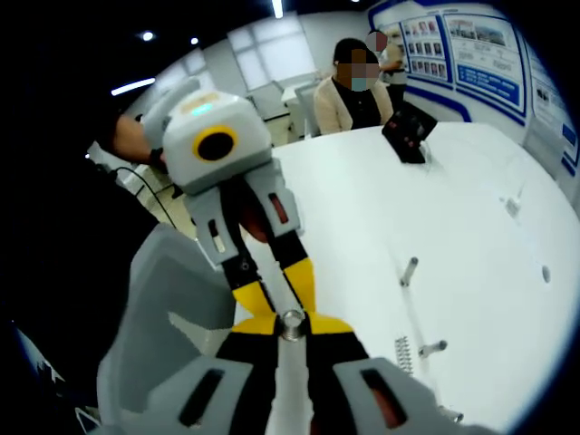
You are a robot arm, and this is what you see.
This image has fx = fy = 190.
Q1. The surface at (145, 281) vs the surface at (207, 218): is the first one farther from the camera? Return a boolean.
A1. true

Q2. what is distance of the surface at (391, 209) to the camera
(Unit: mm) Number only.
A2. 318

Q3. Can you tell how far the surface at (368, 146) is from the camera in mm? Number only.
A3. 499

